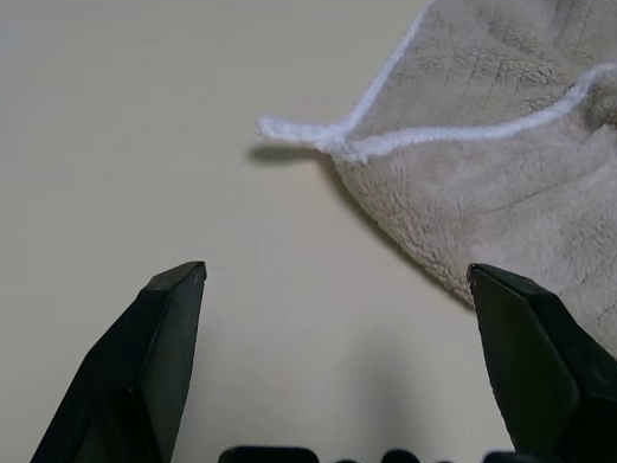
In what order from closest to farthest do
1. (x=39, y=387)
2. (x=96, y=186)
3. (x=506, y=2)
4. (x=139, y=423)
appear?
(x=139, y=423), (x=39, y=387), (x=96, y=186), (x=506, y=2)

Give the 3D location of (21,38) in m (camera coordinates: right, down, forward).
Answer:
(-0.210, -0.141, 0.332)

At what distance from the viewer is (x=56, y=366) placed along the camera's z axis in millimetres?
186

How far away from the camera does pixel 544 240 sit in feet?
0.719

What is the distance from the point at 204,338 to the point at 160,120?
0.145 metres

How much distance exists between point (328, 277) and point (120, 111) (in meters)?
0.171

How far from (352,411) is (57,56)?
1.000ft

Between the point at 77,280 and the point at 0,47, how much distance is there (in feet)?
0.738

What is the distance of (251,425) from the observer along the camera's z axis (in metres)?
0.172

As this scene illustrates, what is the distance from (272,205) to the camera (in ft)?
0.749

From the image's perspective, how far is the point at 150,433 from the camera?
0.079m

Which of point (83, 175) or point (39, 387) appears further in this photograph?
point (83, 175)

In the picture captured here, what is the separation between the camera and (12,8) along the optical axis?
14.11 inches

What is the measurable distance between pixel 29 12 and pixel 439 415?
40.1 centimetres

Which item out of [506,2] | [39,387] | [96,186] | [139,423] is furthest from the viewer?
[506,2]

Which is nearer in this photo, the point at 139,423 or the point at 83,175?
the point at 139,423

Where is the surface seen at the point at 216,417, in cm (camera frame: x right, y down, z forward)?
(-3.5, 7.0, 17.3)

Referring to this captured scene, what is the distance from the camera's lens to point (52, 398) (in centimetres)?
17.8

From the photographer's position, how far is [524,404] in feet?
0.295

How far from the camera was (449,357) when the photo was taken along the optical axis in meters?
0.187

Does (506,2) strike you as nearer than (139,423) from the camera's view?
No

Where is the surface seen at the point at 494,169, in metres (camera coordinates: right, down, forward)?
(0.095, -0.032, 0.243)

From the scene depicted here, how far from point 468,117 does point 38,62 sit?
0.936 feet
